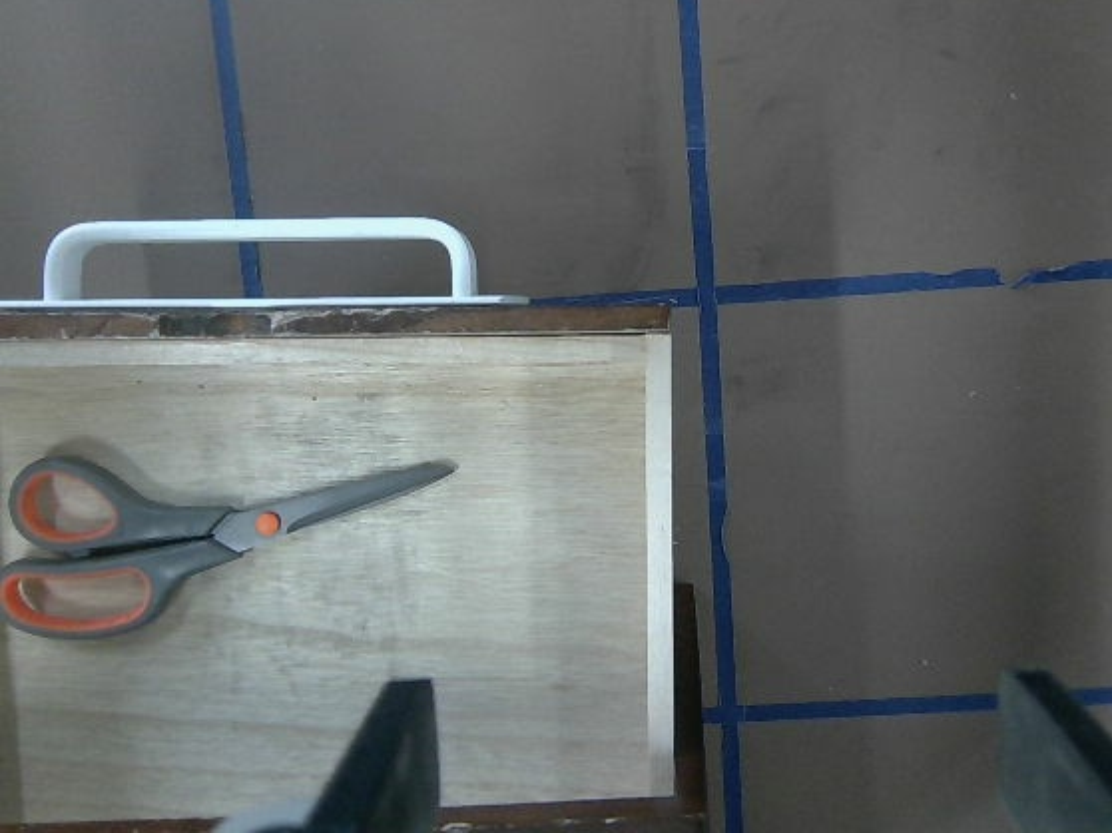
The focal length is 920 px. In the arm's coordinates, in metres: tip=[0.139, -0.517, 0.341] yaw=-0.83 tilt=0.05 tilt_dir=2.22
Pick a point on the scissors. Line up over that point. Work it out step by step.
Scissors: at (130, 549)
Going straight down, the gripper lands at: (696, 406)
Gap right in the image ~ -0.242 m
Gap up in the image ~ -0.041 m
Image right, in the arm's axes = (cos(yaw), sin(yaw)) = (cos(-0.83), sin(-0.83)) = (0.675, -0.738)
Image up, in the arm's axes = (-sin(yaw), cos(yaw)) = (0.738, 0.675)
Move = gap right * image right + gap up * image up = -0.242 * (0.675, -0.738) + (-0.041) * (0.738, 0.675) = (-0.194, 0.151) m
Goal = tip + move = (0.139, -0.517) + (-0.194, 0.151) = (-0.055, -0.366) m
Length of the move = sqrt((-0.194)**2 + 0.151**2) = 0.246 m
Already lined up (within 0.02 m)? 0.246 >= 0.02, so no
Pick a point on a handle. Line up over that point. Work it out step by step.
Handle: at (86, 598)
Going straight down, the gripper lands at: (696, 406)
Gap right in the image ~ -0.265 m
Gap up in the image ~ -0.064 m
Image right, in the arm's axes = (cos(yaw), sin(yaw)) = (cos(-0.83), sin(-0.83)) = (0.675, -0.738)
Image up, in the arm's axes = (-sin(yaw), cos(yaw)) = (0.738, 0.675)
Move = gap right * image right + gap up * image up = -0.265 * (0.675, -0.738) + (-0.064) * (0.738, 0.675) = (-0.226, 0.152) m
Goal = tip + move = (0.139, -0.517) + (-0.226, 0.152) = (-0.087, -0.365) m
Length of the move = sqrt((-0.226)**2 + 0.152**2) = 0.272 m
Already lined up (within 0.02 m)? 0.272 >= 0.02, so no
